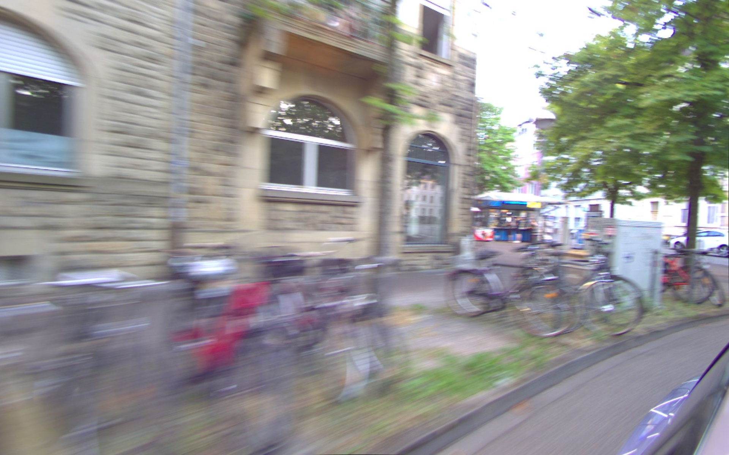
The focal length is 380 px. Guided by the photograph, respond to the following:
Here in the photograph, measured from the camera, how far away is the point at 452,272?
556 cm

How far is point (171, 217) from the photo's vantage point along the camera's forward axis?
254 inches

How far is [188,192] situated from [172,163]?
530 millimetres

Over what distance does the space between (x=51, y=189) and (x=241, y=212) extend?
2.78 metres

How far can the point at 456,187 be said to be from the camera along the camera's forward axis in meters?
10.3

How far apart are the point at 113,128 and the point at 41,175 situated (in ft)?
3.75

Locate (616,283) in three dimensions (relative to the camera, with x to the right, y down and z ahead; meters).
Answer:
(3.48, 0.79, 5.10)

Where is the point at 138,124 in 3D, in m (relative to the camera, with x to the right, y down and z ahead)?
(-3.53, -1.52, 6.02)

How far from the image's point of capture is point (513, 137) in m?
28.7

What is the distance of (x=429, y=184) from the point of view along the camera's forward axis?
13693 mm

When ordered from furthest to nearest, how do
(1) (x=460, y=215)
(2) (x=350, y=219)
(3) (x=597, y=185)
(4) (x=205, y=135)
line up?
(3) (x=597, y=185), (1) (x=460, y=215), (2) (x=350, y=219), (4) (x=205, y=135)

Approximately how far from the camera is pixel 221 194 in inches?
273

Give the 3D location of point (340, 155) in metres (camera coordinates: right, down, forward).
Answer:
(-0.53, -1.83, 10.53)

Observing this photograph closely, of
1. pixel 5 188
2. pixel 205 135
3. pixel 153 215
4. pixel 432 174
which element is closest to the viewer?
pixel 5 188

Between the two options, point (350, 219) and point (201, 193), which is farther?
point (350, 219)

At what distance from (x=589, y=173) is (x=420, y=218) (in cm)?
949

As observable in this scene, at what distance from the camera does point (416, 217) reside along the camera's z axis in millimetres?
16204

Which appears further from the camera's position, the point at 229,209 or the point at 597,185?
the point at 597,185

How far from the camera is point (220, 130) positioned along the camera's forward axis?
22.6 ft

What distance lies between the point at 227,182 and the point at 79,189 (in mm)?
2214

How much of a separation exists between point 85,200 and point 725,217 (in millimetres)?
38700

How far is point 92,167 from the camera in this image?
5643mm

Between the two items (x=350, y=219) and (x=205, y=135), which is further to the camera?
(x=350, y=219)
